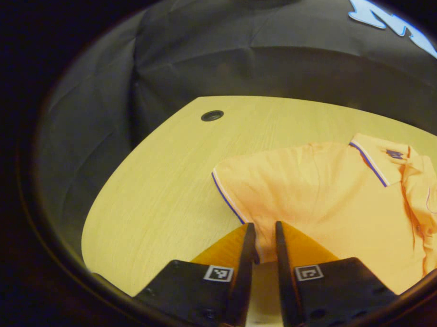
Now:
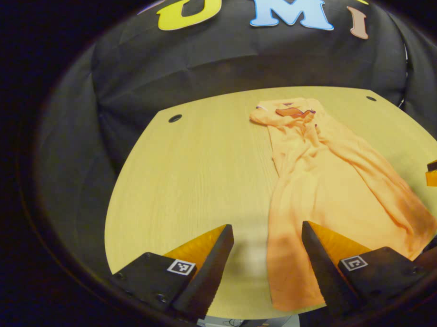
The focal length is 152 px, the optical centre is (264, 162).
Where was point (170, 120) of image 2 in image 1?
[204, 116]
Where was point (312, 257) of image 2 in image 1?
on the gripper
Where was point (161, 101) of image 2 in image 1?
[204, 85]
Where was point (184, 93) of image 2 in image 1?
[238, 82]
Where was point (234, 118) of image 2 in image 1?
[310, 154]
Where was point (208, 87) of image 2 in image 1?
[274, 82]
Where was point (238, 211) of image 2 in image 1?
out of view
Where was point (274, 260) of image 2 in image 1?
out of view
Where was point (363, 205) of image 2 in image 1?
out of view
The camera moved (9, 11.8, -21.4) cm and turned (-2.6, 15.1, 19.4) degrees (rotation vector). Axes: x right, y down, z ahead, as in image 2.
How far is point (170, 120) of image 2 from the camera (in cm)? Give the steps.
Same point in image 1: (204, 116)
Lens distortion: too large to triangulate
Estimated depth ≈ 50.7 cm
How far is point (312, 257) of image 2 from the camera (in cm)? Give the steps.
Same point in image 1: it moves with the camera, so can't triangulate
Estimated depth ≈ 10.0 cm
